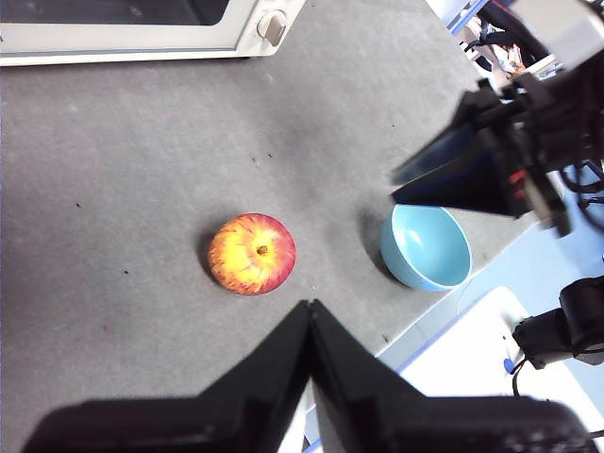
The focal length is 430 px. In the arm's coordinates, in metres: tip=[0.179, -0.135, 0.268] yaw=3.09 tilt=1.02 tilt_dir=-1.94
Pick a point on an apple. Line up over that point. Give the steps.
Apple: pixel (252, 253)
Where the gripper would land: (149, 442)
Gap right in the picture ≈ 0.049 m
Gap up in the picture ≈ 0.146 m
Picture right, in the arm's axes = (cos(yaw), sin(yaw)) = (cos(3.09), sin(3.09)) = (-0.999, 0.052)
Picture up, in the arm's axes = (-sin(yaw), cos(yaw)) = (-0.052, -0.999)
Move = gap right × picture right + gap up × picture up = 0.049 × (-0.999, 0.052) + 0.146 × (-0.052, -0.999) = (-0.057, -0.143) m
Goal = tip + move = (0.179, -0.135) + (-0.057, -0.143) = (0.122, -0.278) m
Length of the move = √((-0.057)² + (-0.143)²) = 0.154 m
Lined up already (within 0.02 m)? 0.154 ≥ 0.02, so no
